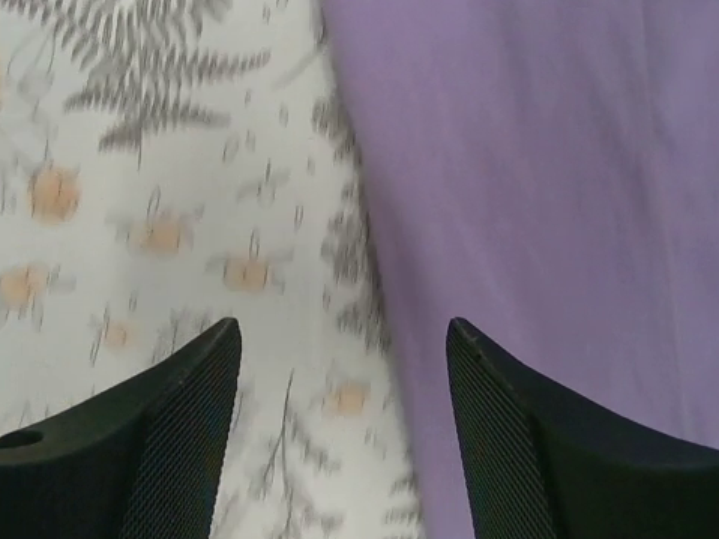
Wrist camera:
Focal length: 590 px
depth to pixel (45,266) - 0.219 m
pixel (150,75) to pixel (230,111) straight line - 0.032 m
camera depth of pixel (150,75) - 0.213 m
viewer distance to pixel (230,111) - 0.216 m
